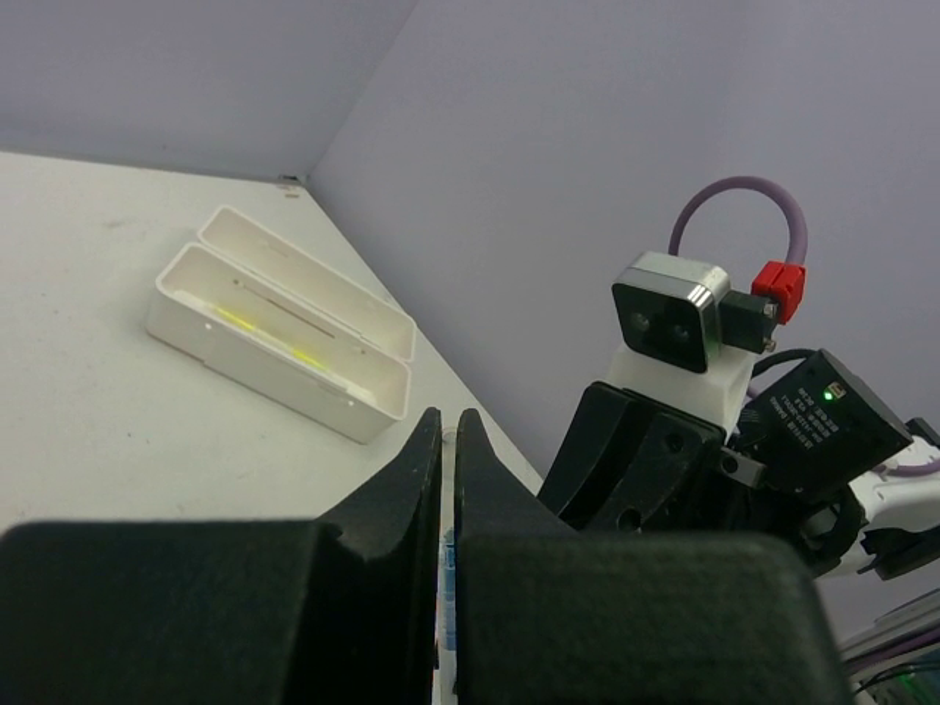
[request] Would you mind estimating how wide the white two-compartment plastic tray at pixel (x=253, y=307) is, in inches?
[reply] Best guess: 10.8 in.
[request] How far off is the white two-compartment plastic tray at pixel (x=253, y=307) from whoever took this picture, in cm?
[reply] It's roughly 61.9 cm from the lens.
